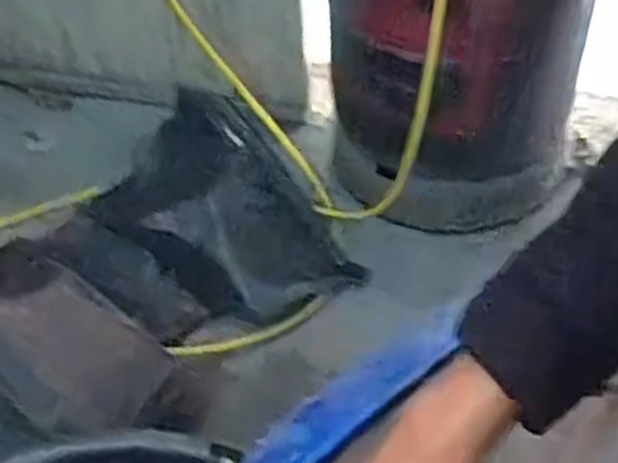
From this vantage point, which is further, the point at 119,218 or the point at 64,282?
the point at 119,218

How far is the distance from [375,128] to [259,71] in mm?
263

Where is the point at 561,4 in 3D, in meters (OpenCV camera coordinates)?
(0.244, -0.220, 0.797)

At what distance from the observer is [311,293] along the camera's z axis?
911 mm

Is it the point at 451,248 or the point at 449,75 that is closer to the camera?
the point at 449,75

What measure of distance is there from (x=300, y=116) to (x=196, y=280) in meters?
0.31

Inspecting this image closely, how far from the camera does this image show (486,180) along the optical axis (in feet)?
3.13

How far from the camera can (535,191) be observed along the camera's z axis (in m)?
0.96

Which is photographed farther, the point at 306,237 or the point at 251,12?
the point at 251,12

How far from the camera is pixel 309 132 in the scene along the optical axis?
3.673ft

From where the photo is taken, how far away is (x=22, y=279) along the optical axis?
0.85m

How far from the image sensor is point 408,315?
0.92m

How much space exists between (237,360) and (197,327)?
0.06 meters

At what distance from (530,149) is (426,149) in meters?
0.12

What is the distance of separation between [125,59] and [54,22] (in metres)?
0.12

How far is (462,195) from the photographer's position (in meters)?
0.96

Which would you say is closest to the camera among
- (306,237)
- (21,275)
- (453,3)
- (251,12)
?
(453,3)

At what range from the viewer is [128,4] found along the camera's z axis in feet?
3.83

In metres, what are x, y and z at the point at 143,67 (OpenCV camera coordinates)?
(-0.237, -0.234, 1.212)

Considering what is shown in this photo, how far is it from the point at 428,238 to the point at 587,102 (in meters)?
0.35

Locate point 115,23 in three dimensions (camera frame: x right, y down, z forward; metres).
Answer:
(-0.271, -0.292, 1.193)

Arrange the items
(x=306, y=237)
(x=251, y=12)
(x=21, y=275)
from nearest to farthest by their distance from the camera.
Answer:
(x=21, y=275)
(x=306, y=237)
(x=251, y=12)

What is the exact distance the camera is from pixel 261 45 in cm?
111.4
